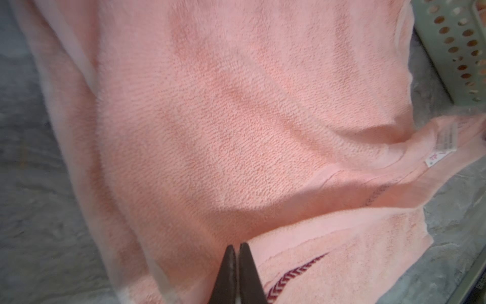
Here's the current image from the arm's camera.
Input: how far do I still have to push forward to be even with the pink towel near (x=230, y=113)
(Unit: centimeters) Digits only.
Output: 5.1
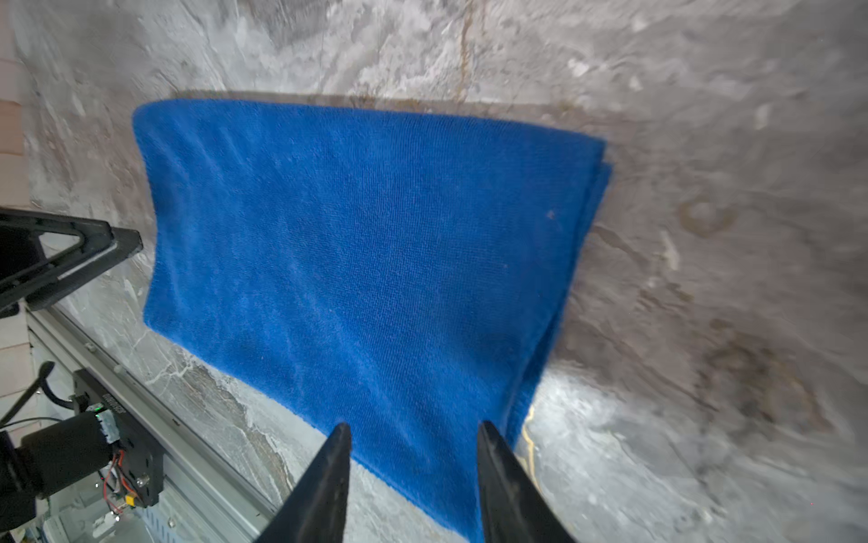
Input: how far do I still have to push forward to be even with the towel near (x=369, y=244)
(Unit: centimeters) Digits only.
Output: 7.6
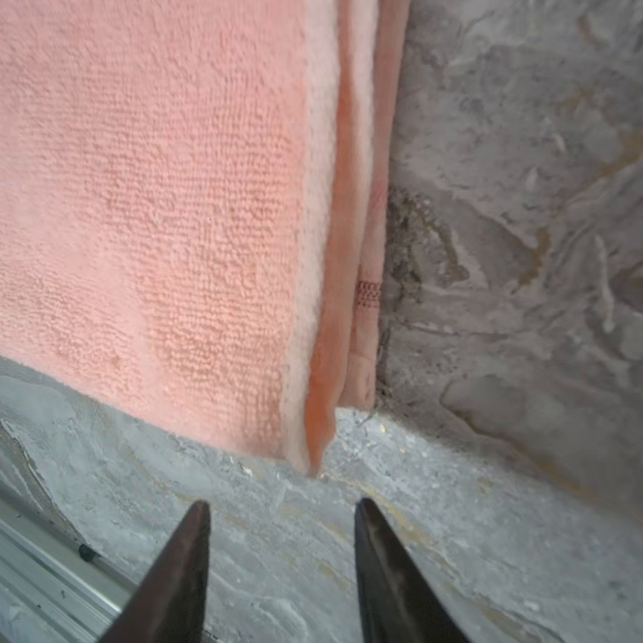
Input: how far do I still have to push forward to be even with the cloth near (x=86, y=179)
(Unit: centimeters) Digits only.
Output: 5.6
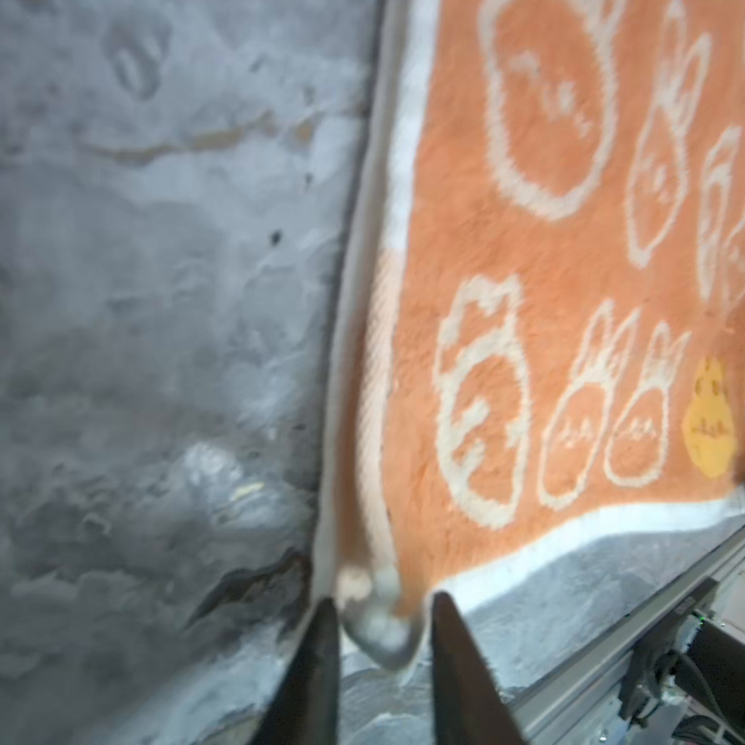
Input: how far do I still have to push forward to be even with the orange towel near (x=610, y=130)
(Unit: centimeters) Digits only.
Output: 6.6
